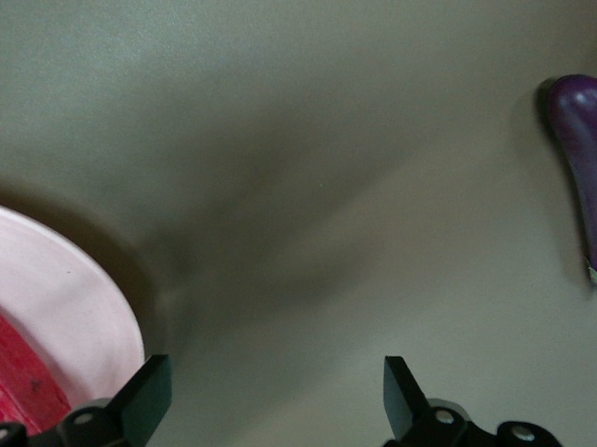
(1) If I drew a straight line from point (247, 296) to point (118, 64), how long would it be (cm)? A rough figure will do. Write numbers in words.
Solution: sixteen centimetres
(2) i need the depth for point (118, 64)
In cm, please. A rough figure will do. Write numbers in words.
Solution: eighteen centimetres
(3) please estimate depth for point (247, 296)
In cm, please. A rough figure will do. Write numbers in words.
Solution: twenty-five centimetres
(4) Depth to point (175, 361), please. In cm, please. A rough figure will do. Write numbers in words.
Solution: twenty-five centimetres
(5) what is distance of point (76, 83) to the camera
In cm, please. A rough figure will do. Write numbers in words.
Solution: eighteen centimetres
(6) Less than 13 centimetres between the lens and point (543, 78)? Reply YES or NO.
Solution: NO
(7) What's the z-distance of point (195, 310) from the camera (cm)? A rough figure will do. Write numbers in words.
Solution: twenty-four centimetres
